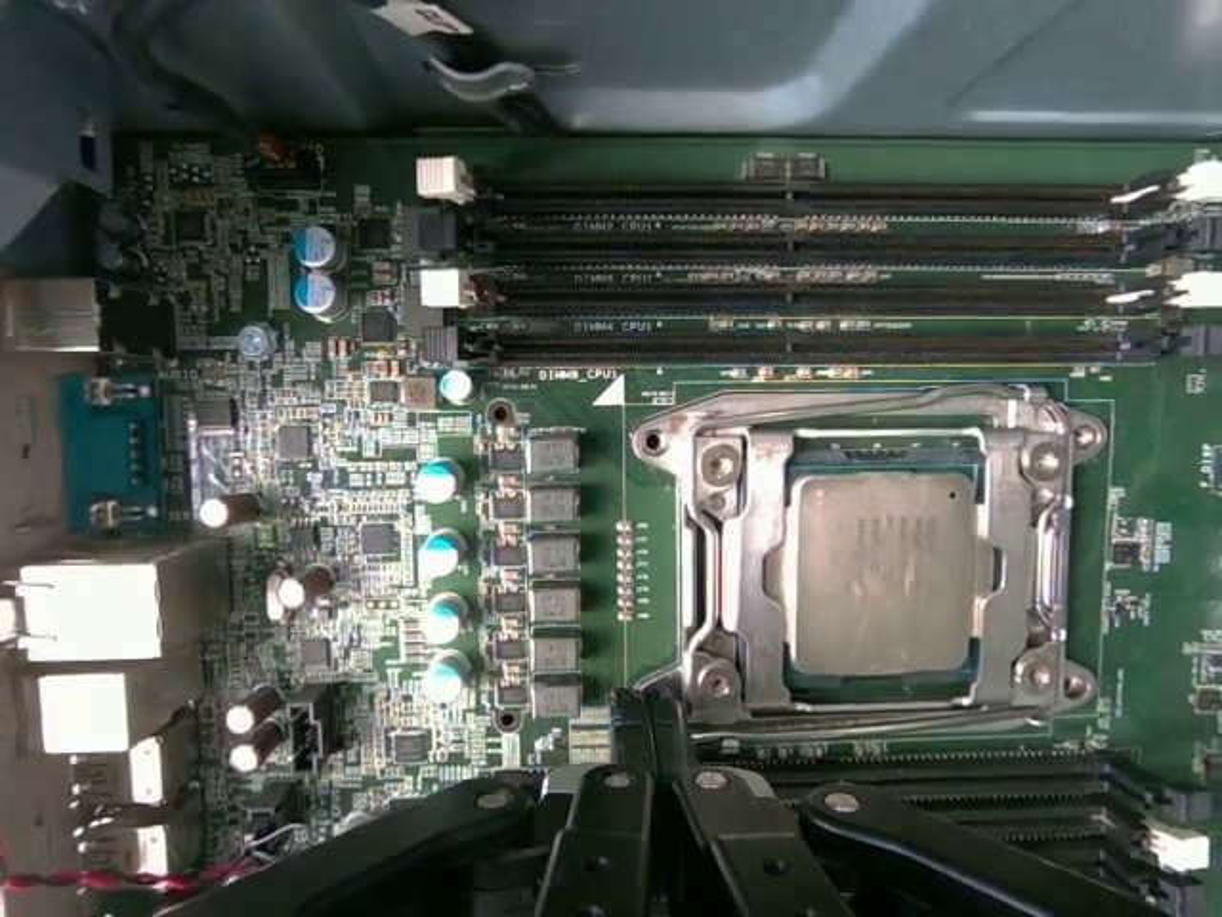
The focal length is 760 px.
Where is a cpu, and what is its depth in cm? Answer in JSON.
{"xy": [886, 570], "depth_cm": 15.9}
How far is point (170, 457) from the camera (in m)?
0.158
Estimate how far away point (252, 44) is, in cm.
11.8
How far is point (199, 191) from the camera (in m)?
0.154
